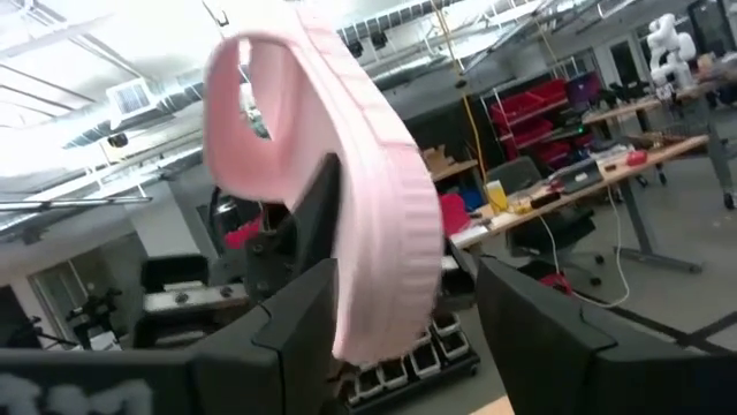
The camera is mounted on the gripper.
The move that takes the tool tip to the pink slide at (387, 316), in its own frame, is 5 mm to the left, 13 mm down and 3 mm back.
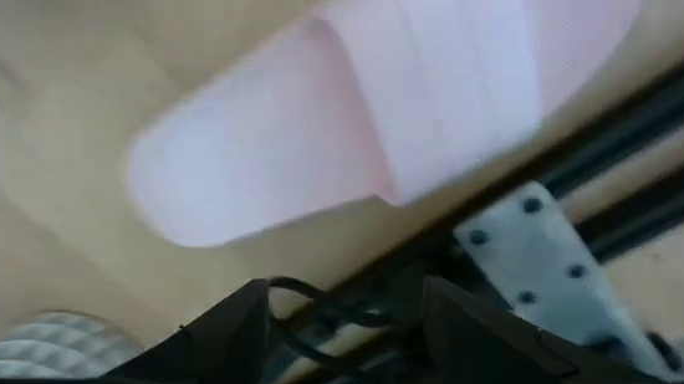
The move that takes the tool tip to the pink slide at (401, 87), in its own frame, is 27 mm to the right, 51 mm up and 72 mm forward.
